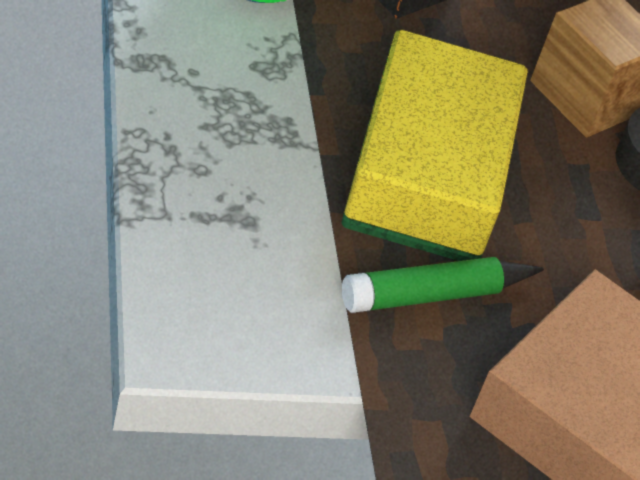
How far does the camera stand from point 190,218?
839 millimetres

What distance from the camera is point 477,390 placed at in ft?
2.644

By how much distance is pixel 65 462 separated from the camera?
1.855 m

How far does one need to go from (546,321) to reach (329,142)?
15.0 cm

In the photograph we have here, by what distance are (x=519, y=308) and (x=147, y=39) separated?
221mm

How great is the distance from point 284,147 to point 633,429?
21.6 centimetres

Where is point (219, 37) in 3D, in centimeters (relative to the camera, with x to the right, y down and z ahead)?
(-4.8, -9.7, 91.8)

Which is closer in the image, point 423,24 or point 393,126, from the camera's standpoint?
point 393,126

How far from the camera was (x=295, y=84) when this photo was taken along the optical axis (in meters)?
0.907

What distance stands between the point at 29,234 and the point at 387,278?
4.150ft

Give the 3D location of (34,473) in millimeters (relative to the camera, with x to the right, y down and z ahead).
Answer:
(-274, 224, 1840)

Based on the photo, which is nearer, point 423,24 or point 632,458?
point 632,458

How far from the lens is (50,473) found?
184.4 cm

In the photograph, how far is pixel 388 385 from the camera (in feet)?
2.619

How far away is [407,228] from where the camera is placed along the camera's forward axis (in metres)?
0.843

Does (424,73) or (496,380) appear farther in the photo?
(424,73)

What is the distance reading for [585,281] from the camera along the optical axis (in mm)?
813
